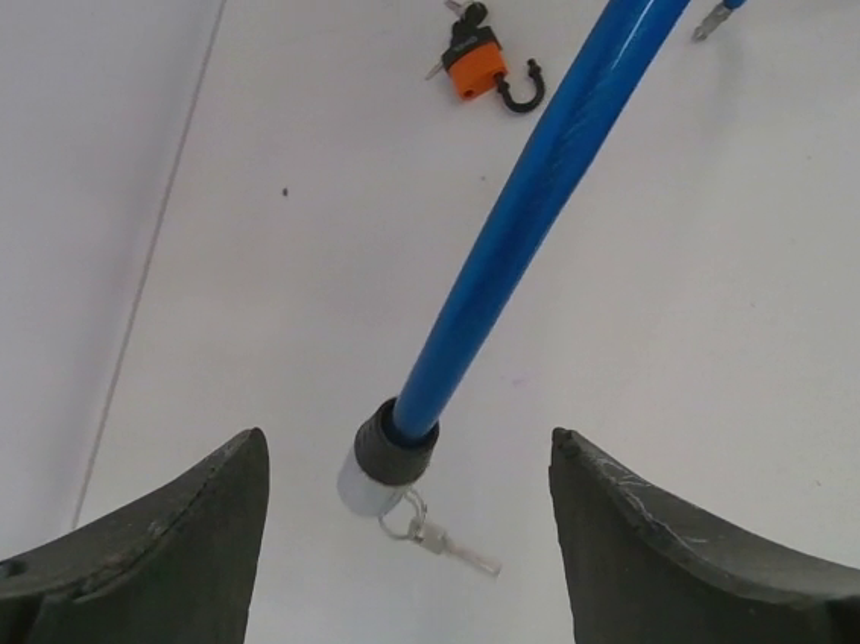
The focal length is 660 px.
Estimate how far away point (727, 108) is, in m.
0.411
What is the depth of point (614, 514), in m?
0.099
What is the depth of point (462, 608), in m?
0.411
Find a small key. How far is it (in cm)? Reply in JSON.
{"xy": [433, 539], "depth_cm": 43.4}
